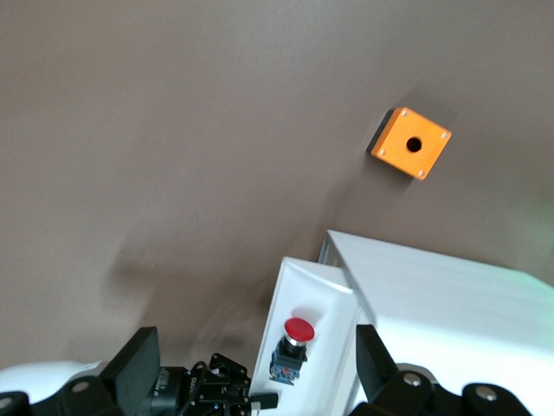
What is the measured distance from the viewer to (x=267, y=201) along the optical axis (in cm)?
53.8

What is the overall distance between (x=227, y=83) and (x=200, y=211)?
202 mm

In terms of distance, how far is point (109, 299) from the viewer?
58.2 centimetres

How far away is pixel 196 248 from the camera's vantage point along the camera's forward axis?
558mm

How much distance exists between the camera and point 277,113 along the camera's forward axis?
19.77 inches

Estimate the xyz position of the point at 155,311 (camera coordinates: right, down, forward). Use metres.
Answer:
(-0.218, 0.180, 0.589)

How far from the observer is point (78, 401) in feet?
0.316

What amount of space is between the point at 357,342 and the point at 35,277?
0.625 m

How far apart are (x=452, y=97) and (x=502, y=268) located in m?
0.301

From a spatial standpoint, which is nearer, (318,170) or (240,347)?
(318,170)

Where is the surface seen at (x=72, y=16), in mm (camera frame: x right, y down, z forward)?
(-290, -271, 465)

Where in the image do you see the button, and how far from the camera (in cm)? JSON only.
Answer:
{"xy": [298, 331], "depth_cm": 39.0}

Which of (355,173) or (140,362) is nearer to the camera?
(140,362)

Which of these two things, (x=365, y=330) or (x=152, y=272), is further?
(x=152, y=272)

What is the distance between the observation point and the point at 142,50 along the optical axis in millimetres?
478

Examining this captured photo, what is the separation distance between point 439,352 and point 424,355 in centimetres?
1.3

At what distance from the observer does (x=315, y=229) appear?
550 mm

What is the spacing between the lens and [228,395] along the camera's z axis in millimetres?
392
